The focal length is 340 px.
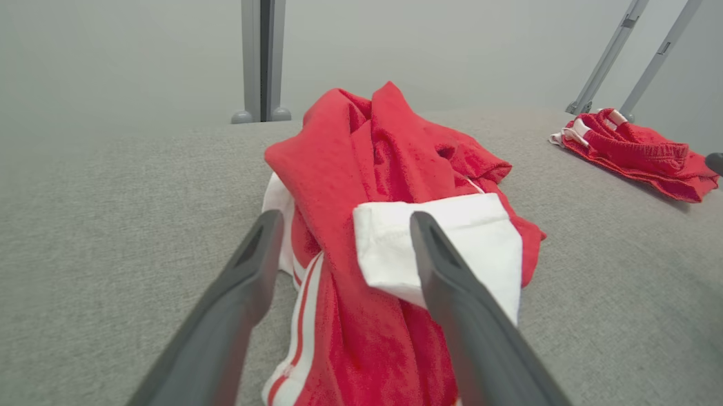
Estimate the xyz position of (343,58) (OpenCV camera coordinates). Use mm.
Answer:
(-35, -279, 643)

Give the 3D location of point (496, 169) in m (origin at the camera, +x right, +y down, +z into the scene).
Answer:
(0.117, -0.029, 0.293)

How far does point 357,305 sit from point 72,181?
0.22 metres

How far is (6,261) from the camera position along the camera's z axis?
6.64 inches

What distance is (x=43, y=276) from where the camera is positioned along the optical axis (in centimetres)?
16.6

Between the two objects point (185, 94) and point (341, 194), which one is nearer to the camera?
point (341, 194)

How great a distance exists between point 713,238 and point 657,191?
0.07 metres

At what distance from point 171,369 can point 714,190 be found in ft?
1.88

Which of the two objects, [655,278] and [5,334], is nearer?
[5,334]

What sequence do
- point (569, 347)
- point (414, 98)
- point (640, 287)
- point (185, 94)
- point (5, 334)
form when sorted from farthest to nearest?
1. point (414, 98)
2. point (185, 94)
3. point (640, 287)
4. point (569, 347)
5. point (5, 334)

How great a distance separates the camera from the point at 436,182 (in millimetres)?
196

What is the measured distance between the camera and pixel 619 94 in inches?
36.72

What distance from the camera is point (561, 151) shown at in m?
0.40

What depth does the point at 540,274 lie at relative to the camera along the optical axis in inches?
8.94

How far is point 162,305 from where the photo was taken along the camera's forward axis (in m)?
0.17

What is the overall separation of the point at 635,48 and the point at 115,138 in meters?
1.16

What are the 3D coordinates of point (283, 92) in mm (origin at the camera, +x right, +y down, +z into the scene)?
(-147, -211, 634)

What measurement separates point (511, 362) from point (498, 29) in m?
0.87

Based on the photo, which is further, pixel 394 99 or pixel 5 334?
pixel 394 99

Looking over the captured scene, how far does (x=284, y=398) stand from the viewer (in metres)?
0.12

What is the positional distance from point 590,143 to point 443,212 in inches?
12.76

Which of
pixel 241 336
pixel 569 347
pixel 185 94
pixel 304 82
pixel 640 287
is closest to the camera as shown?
pixel 241 336

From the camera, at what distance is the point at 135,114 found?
528mm
